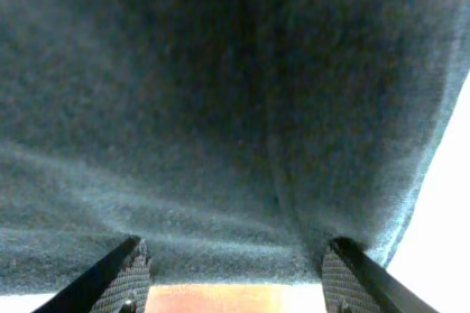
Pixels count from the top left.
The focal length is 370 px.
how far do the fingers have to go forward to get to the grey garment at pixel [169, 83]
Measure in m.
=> 0.009 m
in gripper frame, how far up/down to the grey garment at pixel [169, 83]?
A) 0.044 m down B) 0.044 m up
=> B
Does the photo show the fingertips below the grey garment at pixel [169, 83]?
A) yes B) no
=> A
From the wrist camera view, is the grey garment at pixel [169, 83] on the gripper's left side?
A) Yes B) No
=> A
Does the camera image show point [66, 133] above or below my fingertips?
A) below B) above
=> B
